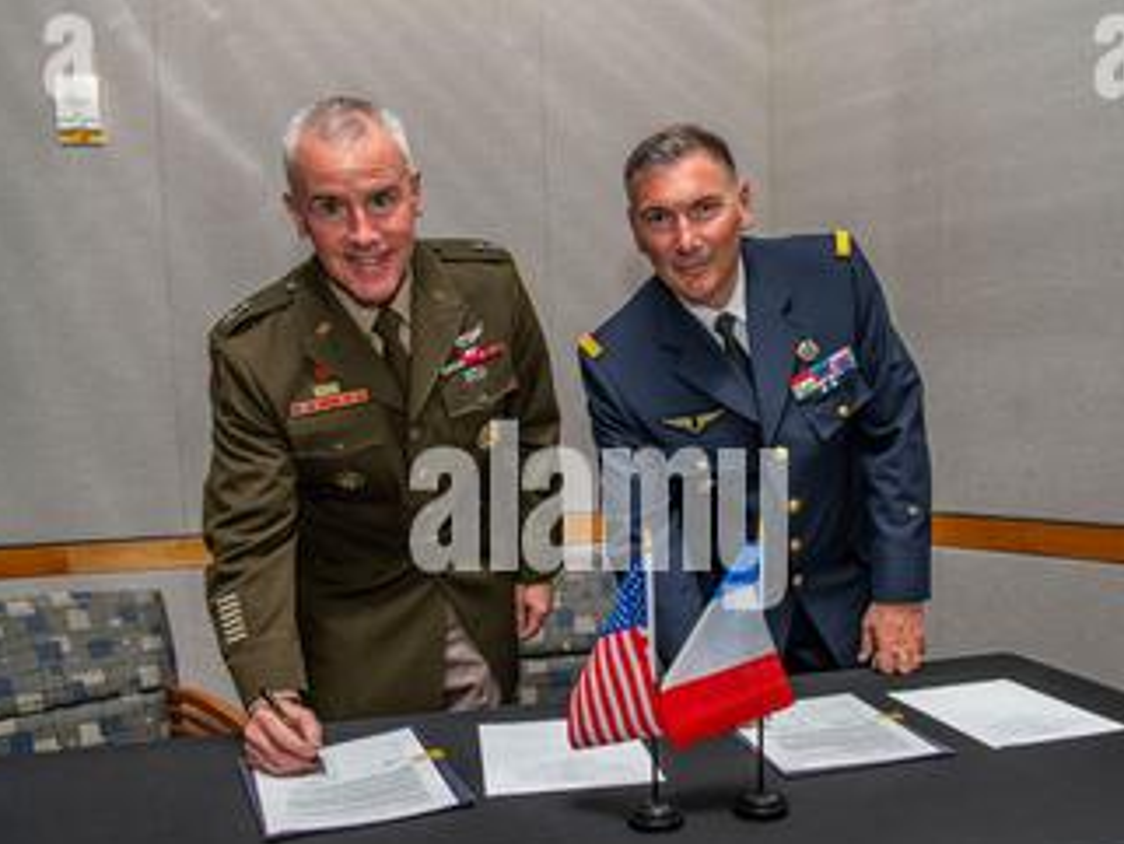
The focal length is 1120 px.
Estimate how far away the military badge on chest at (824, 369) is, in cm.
222.1
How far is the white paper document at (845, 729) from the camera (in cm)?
166.4
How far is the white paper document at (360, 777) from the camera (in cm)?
148.9
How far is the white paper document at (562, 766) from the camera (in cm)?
160.0
